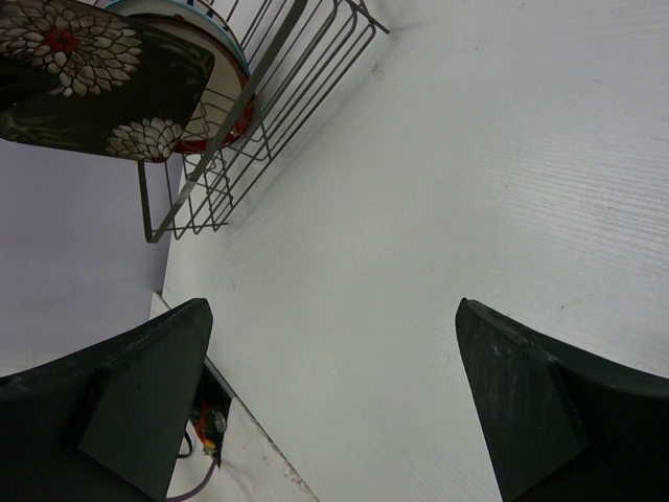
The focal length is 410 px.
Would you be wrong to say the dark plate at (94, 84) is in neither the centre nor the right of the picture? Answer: No.
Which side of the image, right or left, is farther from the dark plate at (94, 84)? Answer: Right.
